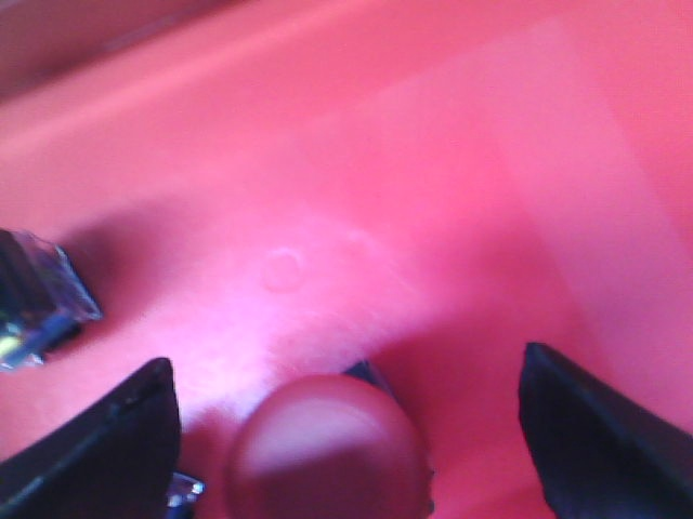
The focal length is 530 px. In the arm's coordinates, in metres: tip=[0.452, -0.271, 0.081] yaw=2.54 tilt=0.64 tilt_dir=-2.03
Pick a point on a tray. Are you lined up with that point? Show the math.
Tray: at (433, 163)
Going straight down, the gripper lands at: (356, 393)
Offset right in the picture ≈ 0.023 m
Offset up in the picture ≈ 0.074 m
Picture right, in the arm's axes = (cos(yaw), sin(yaw)) = (cos(2.54), sin(2.54)) = (-0.824, 0.566)
Picture up, in the arm's axes = (-sin(yaw), cos(yaw)) = (-0.566, -0.824)
Move = offset right * picture right + offset up * picture up = 0.023 * (-0.824, 0.566) + 0.074 * (-0.566, -0.824) = (-0.061, -0.048) m
Target = tip + move = (0.452, -0.271) + (-0.061, -0.048) = (0.391, -0.319) m
Distance to move = sqrt((-0.061)^2 + (-0.048)^2) = 0.078 m
Lined up (within 0.02 m)? 0.078 >= 0.02, so no
